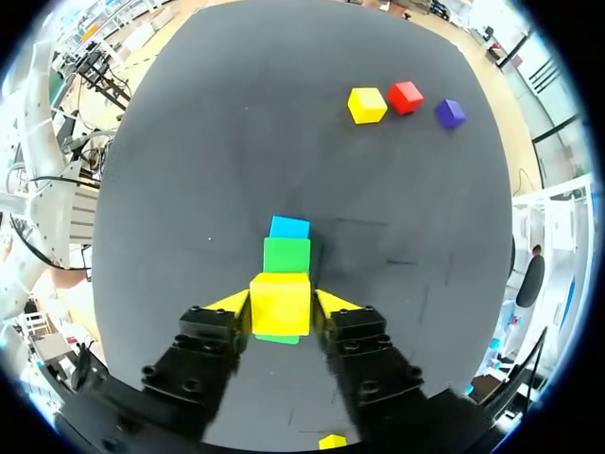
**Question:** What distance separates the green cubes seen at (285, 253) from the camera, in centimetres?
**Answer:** ~12.6 cm

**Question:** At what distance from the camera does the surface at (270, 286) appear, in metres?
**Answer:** ~0.098 m

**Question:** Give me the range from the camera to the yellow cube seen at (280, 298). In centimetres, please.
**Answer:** ~9.7 cm

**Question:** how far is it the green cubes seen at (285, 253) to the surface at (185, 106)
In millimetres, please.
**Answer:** ~230 mm

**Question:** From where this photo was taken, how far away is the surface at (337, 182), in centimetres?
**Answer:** ~18.9 cm

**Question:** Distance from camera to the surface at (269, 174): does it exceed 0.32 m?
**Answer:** No

